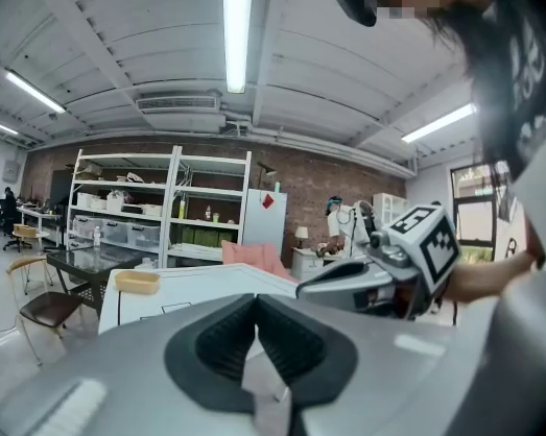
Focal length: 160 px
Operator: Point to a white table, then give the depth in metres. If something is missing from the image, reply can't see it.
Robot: (x=198, y=290), 0.6 m
